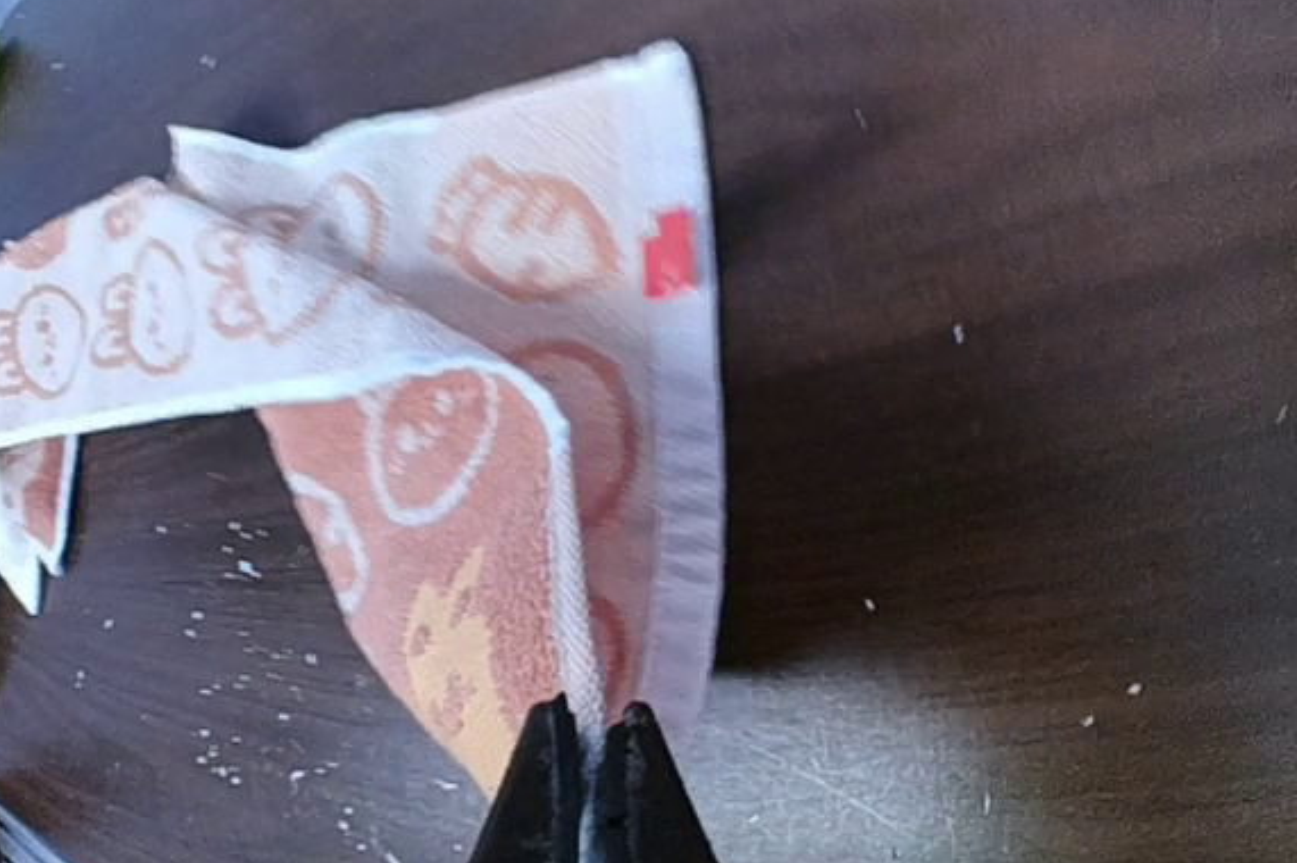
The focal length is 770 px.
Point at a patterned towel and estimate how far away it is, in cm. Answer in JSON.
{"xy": [457, 303], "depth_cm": 21.3}
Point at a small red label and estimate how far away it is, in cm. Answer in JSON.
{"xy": [668, 248], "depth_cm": 18.5}
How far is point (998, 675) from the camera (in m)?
0.131
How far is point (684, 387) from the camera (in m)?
0.177
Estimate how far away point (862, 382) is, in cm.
15.8
